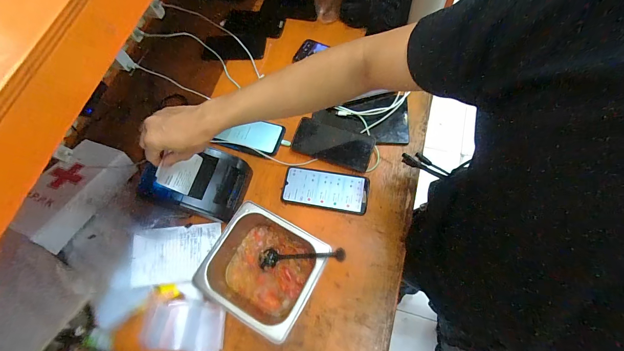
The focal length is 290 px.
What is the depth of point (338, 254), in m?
0.450
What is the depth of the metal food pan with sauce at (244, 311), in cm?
49.5
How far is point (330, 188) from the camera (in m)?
0.581
